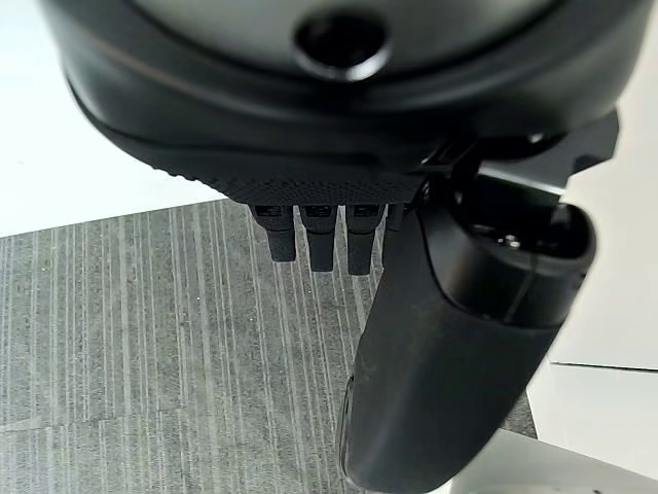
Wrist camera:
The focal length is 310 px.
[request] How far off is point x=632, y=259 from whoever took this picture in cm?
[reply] 28.5
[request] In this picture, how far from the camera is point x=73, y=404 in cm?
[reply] 56.2
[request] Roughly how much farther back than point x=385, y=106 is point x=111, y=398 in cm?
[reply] 51.3
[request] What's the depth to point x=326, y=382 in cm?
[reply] 53.9
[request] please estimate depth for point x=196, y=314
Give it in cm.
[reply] 57.8
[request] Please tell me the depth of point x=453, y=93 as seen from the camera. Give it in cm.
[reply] 4.4
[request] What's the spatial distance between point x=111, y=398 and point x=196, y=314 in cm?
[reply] 21.2
